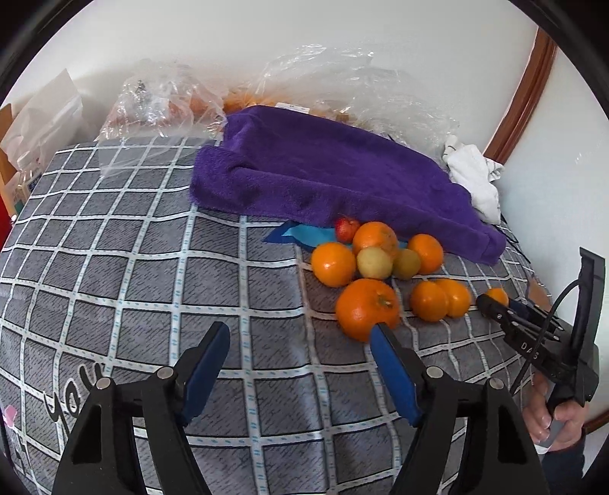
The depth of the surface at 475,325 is 18.8 centimeters.
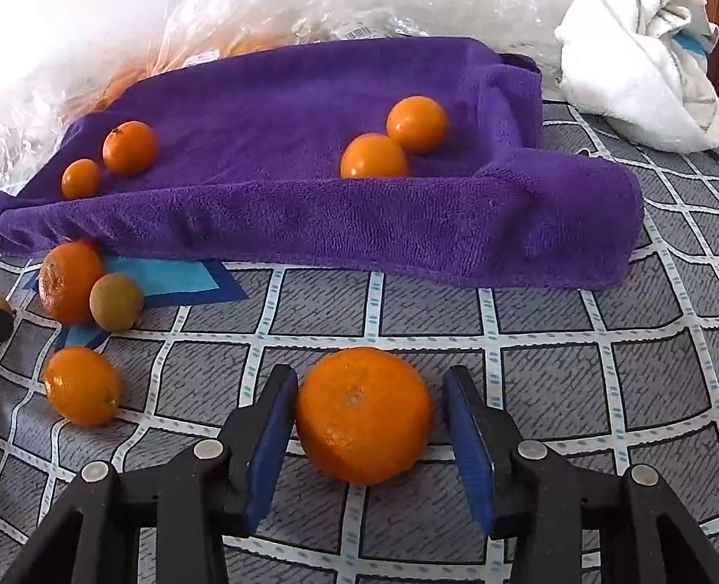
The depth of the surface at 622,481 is 6.4 centimeters.
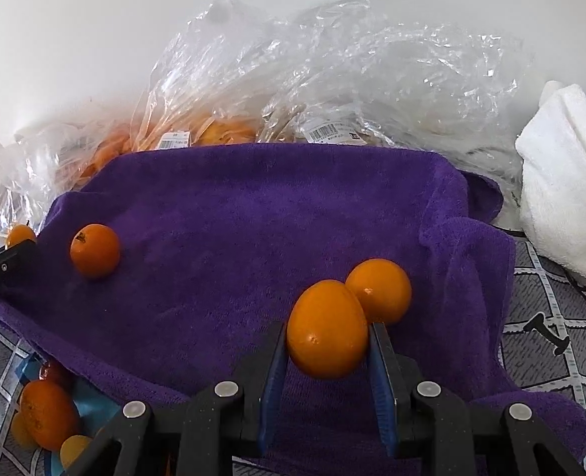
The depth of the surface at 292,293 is 17.4 centimeters.
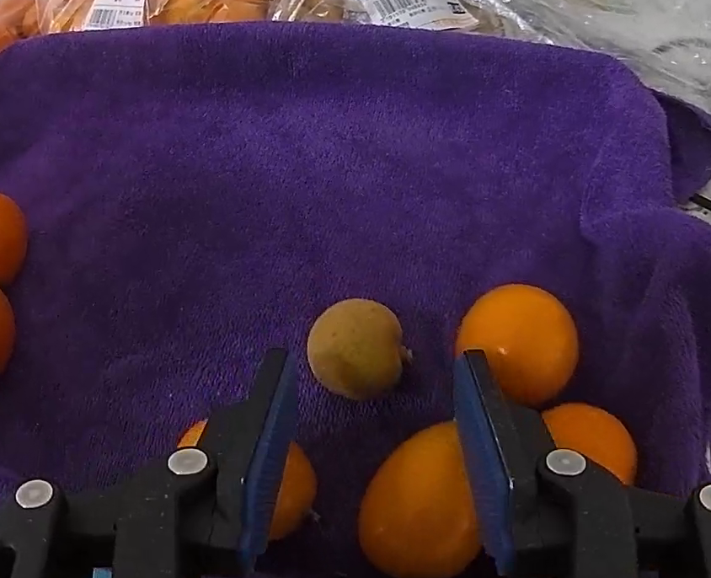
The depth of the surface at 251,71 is 21.7 centimeters.
